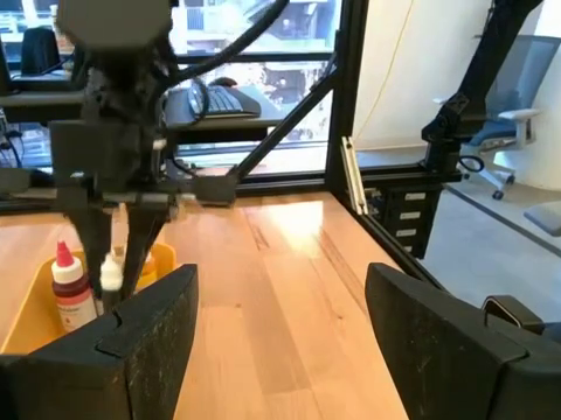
Q1. How far is the red-capped bottle from the end effector fingertips?
a. 7.0 centimeters b. 3.4 centimeters c. 30.7 centimeters d. 14.7 centimeters
A1. c. 30.7 centimeters

